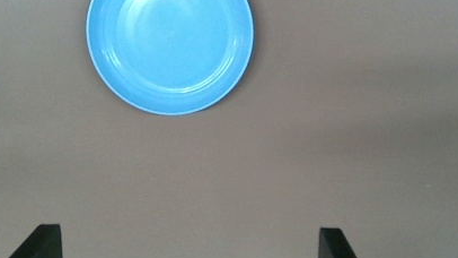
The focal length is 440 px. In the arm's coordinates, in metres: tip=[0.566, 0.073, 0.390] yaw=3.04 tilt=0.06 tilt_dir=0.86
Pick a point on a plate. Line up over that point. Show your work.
Plate: at (172, 32)
Spot straight below the gripper: (222, 73)
Offset right in the image ≈ -0.060 m
Offset up in the image ≈ 0.050 m
Image right, in the arm's axes = (cos(yaw), sin(yaw)) = (cos(3.04), sin(3.04)) = (-0.995, 0.101)
Image up, in the arm's axes = (-sin(yaw), cos(yaw)) = (-0.101, -0.995)
Move = offset right · image right + offset up · image up = -0.060 · (-0.995, 0.101) + 0.050 · (-0.101, -0.995) = (0.055, -0.056) m
Goal = tip + move = (0.566, 0.073) + (0.055, -0.056) = (0.621, 0.017) m
Distance to move = √(0.055² + (-0.056)²) = 0.078 m
Lined up before the move (within 0.02 m)? 0.078 ≥ 0.02, so no
